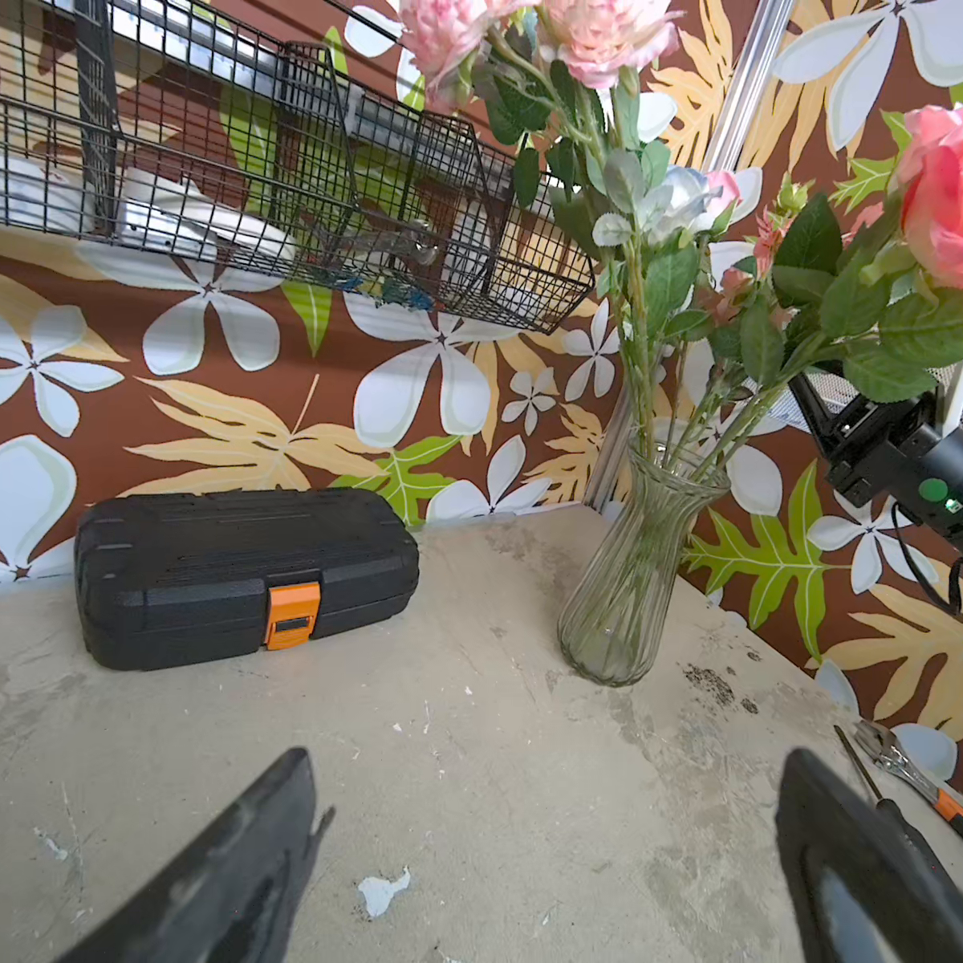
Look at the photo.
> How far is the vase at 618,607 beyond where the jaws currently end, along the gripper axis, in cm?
about 33.6 cm
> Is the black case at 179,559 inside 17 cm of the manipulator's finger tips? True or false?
false
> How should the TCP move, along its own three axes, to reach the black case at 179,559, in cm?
26.9 cm to the left, 14.0 cm down, 26.3 cm forward
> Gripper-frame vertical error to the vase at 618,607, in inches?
9.5 in down
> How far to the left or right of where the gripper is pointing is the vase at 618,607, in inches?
2.6 in to the right
